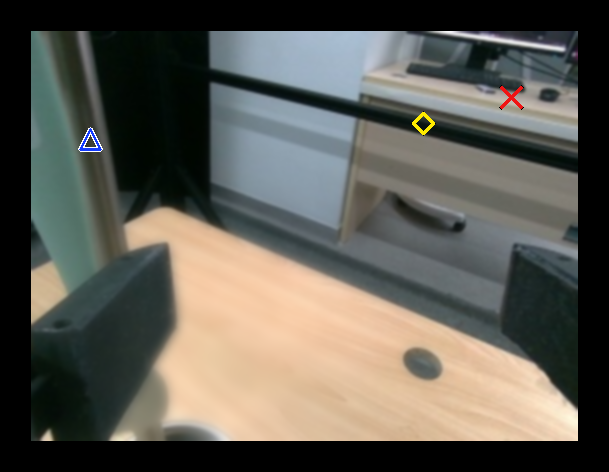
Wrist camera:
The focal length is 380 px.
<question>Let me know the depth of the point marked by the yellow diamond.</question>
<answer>1010mm.</answer>
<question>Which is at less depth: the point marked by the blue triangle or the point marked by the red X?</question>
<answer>The point marked by the blue triangle.</answer>
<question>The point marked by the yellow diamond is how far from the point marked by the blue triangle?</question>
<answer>1028mm.</answer>
